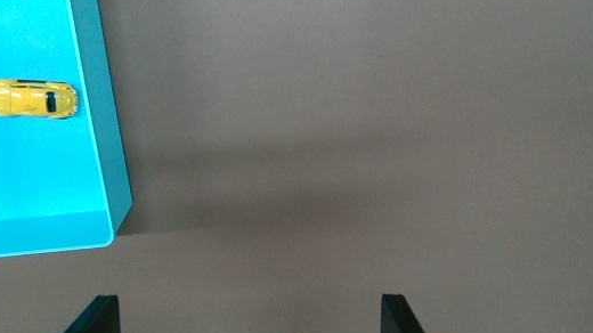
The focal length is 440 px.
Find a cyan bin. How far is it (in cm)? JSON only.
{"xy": [106, 118], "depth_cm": 53.4}
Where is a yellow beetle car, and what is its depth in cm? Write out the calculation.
Pixel: (31, 98)
Edge pixels: (32, 116), (34, 81)
Apparent size = sqrt((34 - 32)**2 + (116 - 81)**2) = 35 px
Physical size ~ 4.3 cm
Depth = focal length * physical size / apparent size = 440 * 4.3 / 35 = 54.1 cm
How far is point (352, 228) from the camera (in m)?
0.62
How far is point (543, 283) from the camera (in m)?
0.64
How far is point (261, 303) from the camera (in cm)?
64.4
